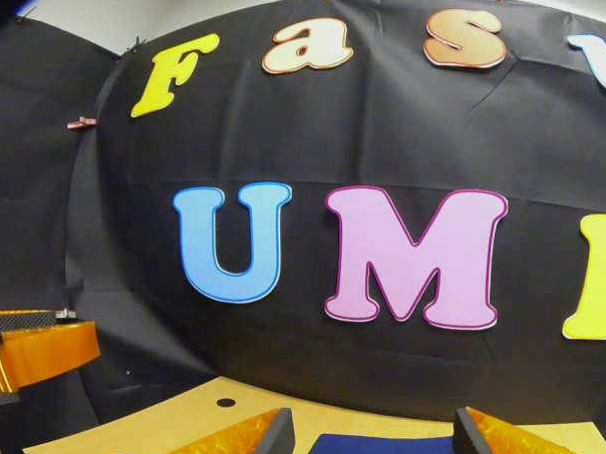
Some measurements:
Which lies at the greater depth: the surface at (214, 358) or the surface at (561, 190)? It's the surface at (214, 358).
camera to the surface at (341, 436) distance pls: About 557 mm from the camera.
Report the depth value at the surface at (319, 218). It's about 686 mm away.
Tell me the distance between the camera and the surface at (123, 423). Maybe 564 mm.
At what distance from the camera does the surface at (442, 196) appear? Roughly 584 mm from the viewpoint.
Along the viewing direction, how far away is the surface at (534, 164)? Looks like 522 mm.
